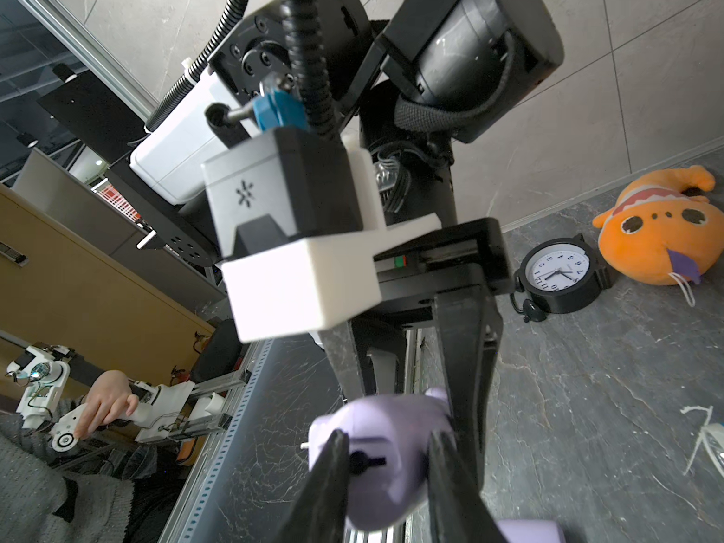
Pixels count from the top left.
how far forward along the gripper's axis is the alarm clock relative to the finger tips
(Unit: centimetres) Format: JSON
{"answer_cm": 33}
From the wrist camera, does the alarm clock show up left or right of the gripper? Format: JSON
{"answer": "right"}
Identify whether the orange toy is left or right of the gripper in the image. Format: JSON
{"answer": "right"}
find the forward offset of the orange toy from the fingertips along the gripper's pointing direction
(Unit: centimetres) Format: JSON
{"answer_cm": 26}
